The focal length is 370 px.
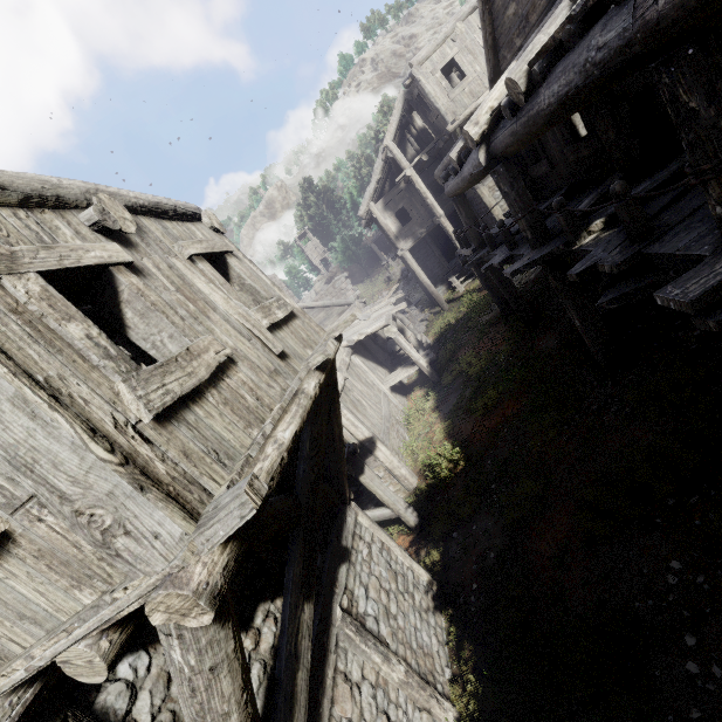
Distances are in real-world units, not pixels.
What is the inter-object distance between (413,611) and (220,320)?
6420 mm

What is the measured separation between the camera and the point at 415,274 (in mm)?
24943

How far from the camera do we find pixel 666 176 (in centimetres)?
532

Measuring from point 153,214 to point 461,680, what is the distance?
856 centimetres

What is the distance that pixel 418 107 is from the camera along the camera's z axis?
59.4 ft

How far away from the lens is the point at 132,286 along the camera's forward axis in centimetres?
323

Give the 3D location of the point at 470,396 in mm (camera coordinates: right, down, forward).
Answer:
(3889, 1249, 13242)

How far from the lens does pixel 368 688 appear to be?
5051 millimetres

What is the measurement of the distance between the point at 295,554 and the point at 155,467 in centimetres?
265

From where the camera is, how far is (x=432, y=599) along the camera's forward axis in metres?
7.76

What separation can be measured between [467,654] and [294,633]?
4159 millimetres

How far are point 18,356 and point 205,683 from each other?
215 cm

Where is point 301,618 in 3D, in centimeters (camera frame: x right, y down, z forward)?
(-63, 273, 396)

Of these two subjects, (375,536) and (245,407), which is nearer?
(245,407)

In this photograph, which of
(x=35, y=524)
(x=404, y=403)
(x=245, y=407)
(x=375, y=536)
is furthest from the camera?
(x=404, y=403)

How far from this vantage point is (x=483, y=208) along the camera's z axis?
1988 centimetres

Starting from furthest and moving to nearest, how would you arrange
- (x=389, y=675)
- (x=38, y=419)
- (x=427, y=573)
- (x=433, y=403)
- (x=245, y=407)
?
(x=433, y=403)
(x=427, y=573)
(x=389, y=675)
(x=245, y=407)
(x=38, y=419)

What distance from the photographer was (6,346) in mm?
2031

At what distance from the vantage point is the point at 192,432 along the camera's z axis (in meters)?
2.67

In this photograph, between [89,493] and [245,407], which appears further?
[245,407]

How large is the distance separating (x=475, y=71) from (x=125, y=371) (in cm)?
1902

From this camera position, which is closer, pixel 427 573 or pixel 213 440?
pixel 213 440

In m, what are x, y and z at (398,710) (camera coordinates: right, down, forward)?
(0.52, 4.88, 5.20)
